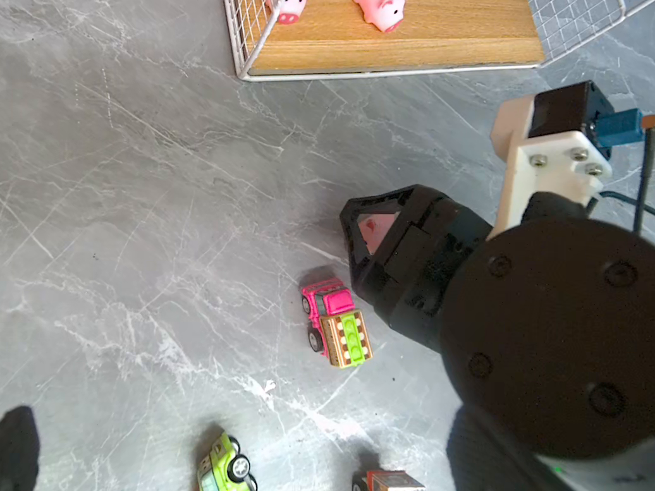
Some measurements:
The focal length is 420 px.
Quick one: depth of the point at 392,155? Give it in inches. 13.9 inches
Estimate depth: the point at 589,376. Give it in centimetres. 11.5 centimetres
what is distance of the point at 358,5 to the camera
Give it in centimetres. 33.8 centimetres
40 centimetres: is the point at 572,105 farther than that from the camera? nope
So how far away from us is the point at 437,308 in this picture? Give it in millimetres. 226 millimetres
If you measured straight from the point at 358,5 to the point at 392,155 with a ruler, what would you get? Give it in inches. 4.6 inches
